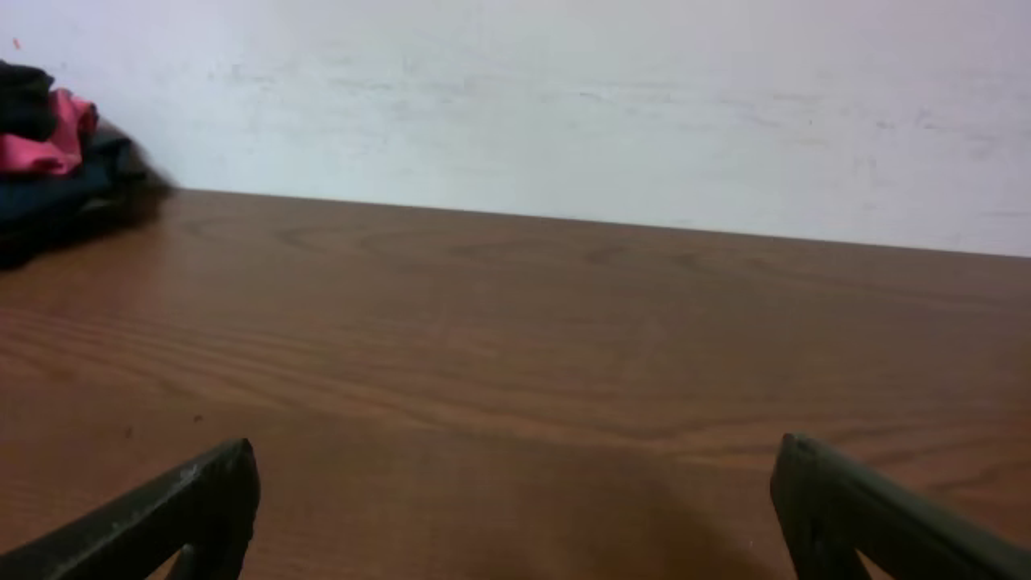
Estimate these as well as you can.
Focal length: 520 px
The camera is 24.7 centimeters above the work surface.
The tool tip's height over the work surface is 16.8 centimeters.
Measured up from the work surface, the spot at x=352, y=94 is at 13.0 centimeters.
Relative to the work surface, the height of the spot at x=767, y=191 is 5.5 centimeters.
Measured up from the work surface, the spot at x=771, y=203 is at 4.2 centimeters.
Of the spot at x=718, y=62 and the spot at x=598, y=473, the spot at x=718, y=62 is higher.
